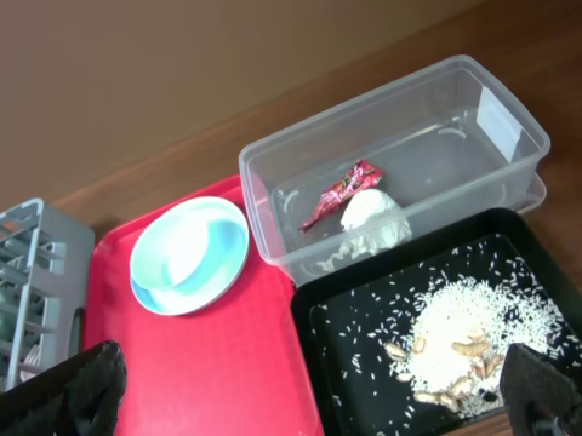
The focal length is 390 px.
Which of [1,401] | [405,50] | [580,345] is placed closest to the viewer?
[1,401]

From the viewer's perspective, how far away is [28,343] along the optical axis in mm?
483

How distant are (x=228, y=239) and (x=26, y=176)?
16.81 inches

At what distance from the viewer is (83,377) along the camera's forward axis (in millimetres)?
81

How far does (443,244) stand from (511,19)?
0.44m

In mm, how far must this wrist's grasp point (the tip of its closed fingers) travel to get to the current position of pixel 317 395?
324

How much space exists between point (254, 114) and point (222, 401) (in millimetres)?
469

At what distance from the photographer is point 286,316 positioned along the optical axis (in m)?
0.47

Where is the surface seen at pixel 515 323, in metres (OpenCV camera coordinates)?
(0.227, 0.107, 0.383)

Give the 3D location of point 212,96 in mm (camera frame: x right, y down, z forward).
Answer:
(-134, -211, 687)

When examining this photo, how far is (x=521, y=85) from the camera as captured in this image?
21.37 inches

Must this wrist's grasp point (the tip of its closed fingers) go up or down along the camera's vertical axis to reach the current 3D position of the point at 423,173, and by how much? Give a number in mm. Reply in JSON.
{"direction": "up", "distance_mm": 93}

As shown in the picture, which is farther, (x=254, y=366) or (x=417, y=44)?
(x=417, y=44)

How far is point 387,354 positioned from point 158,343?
0.960 feet

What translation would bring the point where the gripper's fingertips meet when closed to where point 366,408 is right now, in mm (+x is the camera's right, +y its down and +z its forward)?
(71, 157, 296)

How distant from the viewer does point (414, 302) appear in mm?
431

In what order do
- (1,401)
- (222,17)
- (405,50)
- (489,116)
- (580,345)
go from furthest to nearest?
(405,50), (222,17), (489,116), (580,345), (1,401)

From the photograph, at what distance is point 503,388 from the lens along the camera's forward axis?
0.09 m

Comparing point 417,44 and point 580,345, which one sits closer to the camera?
point 580,345

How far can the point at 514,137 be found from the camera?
1.391ft

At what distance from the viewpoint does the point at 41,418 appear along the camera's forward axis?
0.07 meters

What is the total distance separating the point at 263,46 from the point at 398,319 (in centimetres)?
47.4

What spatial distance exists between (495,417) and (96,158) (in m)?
0.72

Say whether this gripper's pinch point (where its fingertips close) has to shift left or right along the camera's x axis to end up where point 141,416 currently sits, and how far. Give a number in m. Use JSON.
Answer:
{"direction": "left", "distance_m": 0.181}

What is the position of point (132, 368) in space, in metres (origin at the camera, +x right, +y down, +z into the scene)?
(-0.200, 0.192, 0.509)

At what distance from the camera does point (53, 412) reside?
0.07 meters

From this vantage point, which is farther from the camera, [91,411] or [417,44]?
[417,44]
